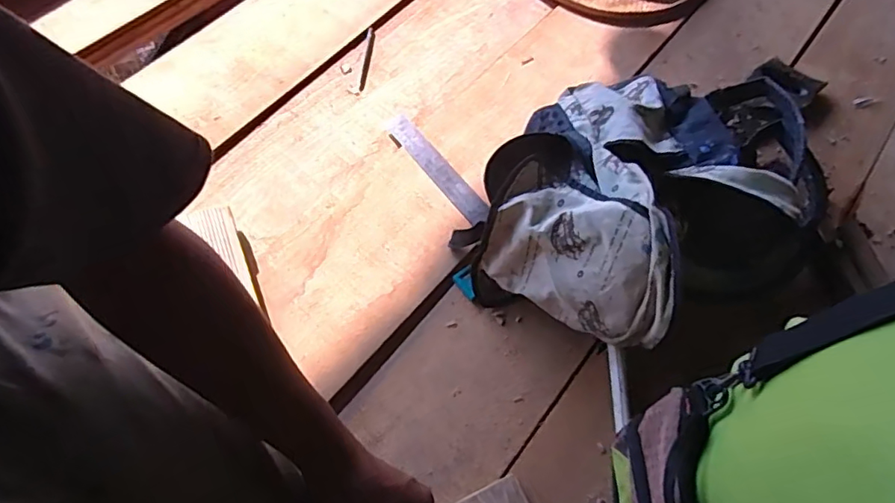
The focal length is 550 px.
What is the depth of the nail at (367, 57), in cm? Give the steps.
Opposite edges: (372, 28), (358, 95)
Physical span ~ 11.2 cm
Span in the image = sqrt((372 - 358)**2 + (95 - 28)**2) = 68 px
Distance = focal length * physical span / span in the image = 550 * 11.2 / 68 = 90.6 cm
